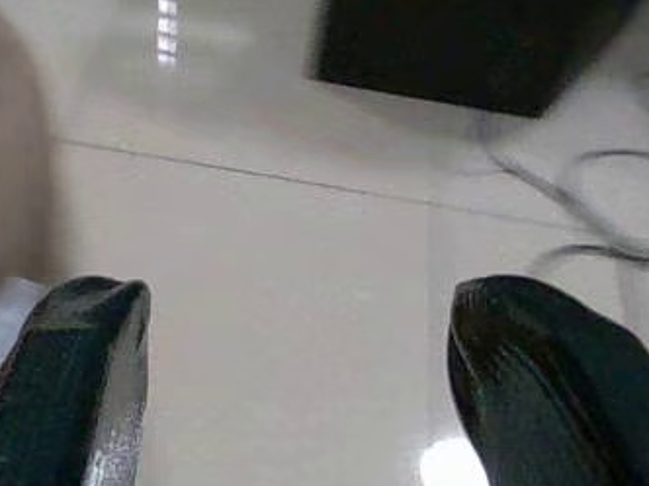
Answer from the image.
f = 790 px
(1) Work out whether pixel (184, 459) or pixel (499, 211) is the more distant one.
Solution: Pixel (499, 211)
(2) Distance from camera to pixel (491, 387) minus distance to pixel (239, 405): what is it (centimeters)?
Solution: -81 cm
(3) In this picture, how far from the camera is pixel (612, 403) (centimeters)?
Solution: 7 cm
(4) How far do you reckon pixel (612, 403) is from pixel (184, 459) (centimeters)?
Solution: 83 cm
